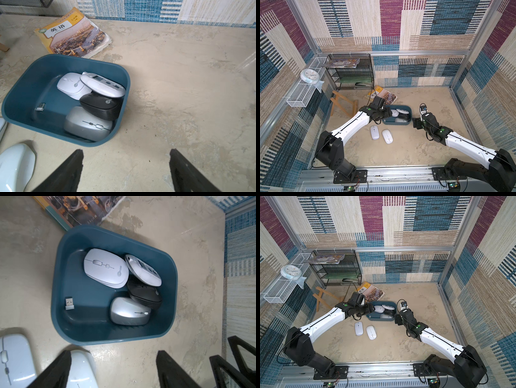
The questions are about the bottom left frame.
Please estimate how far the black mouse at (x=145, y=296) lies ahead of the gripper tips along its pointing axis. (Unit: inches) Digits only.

5.6

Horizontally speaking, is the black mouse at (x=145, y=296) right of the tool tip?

yes

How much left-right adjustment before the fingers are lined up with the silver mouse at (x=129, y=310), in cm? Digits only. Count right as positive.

3.0

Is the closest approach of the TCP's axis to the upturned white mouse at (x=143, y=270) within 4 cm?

no

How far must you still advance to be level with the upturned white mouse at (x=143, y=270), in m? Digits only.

0.156

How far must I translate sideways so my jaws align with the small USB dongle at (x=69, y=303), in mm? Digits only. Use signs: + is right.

-83

